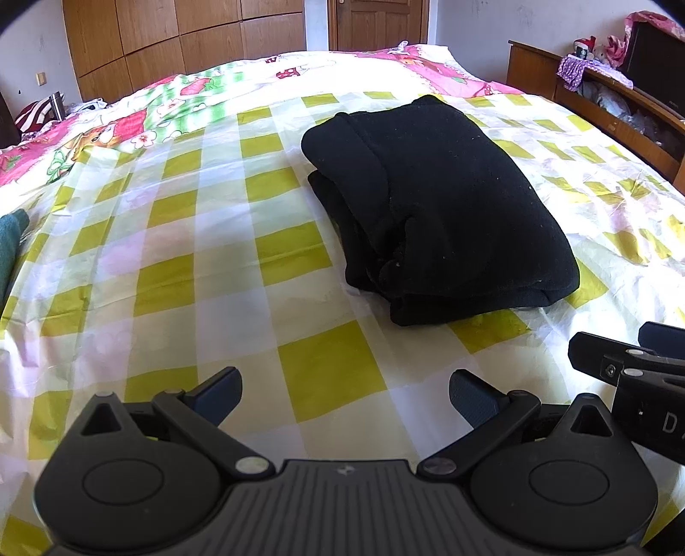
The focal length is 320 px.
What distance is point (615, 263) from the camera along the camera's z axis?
207mm

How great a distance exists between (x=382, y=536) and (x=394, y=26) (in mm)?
3033

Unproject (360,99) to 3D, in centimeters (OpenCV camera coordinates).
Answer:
(2.5, -32.4, 44.6)

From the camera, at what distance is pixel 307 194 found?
298 millimetres

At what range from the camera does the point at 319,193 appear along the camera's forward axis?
0.925 feet

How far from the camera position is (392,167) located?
0.202m

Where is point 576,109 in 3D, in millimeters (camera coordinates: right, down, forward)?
(861, -703, 789)

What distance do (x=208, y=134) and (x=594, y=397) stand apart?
527 mm

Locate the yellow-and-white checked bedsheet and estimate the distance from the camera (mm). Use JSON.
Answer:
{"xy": [223, 265], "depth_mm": 244}

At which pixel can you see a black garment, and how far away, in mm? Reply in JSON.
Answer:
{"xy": [441, 210], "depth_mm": 164}

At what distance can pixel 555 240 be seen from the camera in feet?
0.590

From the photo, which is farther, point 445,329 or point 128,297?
point 128,297

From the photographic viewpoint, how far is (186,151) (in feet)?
1.250

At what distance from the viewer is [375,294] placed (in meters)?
0.218

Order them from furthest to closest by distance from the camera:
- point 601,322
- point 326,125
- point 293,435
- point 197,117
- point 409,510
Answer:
point 197,117 → point 326,125 → point 601,322 → point 293,435 → point 409,510

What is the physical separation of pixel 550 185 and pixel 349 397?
30.9 centimetres

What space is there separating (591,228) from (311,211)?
0.283 m

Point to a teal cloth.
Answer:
(10, 239)

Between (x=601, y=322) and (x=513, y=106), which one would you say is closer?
(x=601, y=322)

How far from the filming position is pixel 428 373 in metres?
0.177
